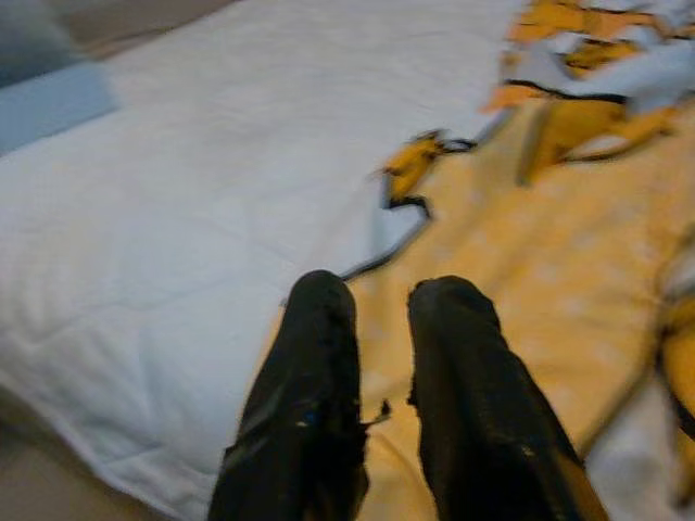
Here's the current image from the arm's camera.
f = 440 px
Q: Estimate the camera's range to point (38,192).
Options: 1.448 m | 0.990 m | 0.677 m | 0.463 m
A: 0.463 m
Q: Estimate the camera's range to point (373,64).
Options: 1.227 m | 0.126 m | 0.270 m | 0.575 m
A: 0.575 m
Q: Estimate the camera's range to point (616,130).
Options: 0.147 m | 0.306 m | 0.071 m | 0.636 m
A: 0.306 m
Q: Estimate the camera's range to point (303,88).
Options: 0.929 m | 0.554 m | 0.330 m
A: 0.554 m
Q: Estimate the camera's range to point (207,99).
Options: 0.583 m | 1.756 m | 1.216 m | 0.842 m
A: 0.583 m
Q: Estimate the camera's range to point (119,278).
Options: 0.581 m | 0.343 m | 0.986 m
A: 0.343 m
